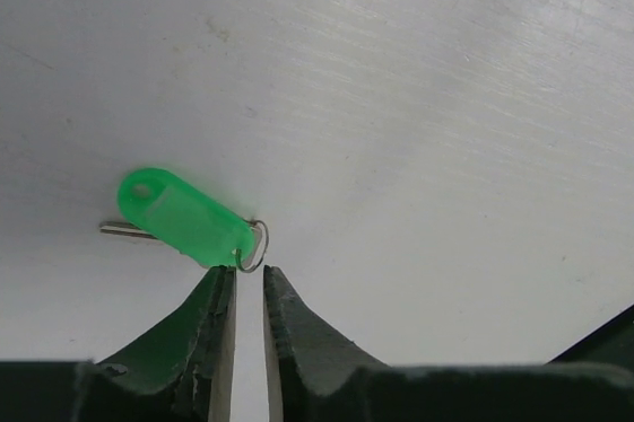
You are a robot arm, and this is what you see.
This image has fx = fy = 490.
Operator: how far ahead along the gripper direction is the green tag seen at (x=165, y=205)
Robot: roughly 0.015 m
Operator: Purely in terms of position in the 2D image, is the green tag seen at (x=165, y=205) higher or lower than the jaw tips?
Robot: higher
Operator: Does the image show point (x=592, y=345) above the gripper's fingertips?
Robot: no
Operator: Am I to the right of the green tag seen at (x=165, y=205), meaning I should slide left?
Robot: yes
